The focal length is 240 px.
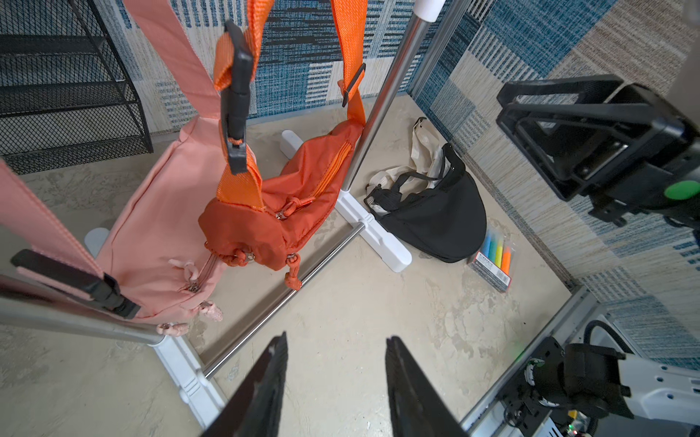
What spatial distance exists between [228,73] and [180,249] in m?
0.273

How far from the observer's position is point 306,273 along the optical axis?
0.464 meters

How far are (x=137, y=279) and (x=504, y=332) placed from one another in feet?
2.112

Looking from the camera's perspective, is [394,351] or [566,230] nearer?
[394,351]

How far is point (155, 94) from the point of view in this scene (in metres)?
0.477

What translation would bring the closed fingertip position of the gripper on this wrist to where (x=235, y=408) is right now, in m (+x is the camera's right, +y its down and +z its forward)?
(-0.027, -0.002, -0.030)

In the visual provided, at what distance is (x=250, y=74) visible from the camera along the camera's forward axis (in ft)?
0.353

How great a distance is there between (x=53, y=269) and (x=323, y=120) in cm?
62.5

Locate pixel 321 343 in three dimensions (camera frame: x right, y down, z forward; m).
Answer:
(-0.030, 0.211, 0.420)

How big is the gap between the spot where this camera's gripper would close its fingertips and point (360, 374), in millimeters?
379

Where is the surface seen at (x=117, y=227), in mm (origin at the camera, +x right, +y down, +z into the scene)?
(-258, 17, 286)

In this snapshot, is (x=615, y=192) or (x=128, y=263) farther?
(x=128, y=263)

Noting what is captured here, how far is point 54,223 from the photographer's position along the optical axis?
0.334 feet

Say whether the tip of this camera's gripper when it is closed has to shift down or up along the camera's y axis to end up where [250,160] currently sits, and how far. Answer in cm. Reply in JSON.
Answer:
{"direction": "up", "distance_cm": 7.9}

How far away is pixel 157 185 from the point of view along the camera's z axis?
326mm

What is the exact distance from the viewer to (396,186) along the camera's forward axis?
613mm

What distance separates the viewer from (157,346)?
332mm

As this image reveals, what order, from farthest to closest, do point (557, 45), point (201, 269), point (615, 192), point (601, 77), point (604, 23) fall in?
point (557, 45) → point (604, 23) → point (201, 269) → point (601, 77) → point (615, 192)

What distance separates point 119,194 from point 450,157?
2.477ft

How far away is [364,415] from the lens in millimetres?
386

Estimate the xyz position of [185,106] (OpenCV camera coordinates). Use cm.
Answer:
(-32.8, -21.4, 52.5)

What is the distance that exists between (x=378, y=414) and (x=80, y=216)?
1.938ft

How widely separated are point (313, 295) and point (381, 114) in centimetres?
31.5

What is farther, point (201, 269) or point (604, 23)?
point (604, 23)

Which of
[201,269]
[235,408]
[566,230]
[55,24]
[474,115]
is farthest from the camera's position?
[474,115]

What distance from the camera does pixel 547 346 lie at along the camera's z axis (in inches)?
20.17

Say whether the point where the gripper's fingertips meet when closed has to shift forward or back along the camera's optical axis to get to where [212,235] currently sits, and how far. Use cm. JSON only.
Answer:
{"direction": "forward", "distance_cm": 13.0}
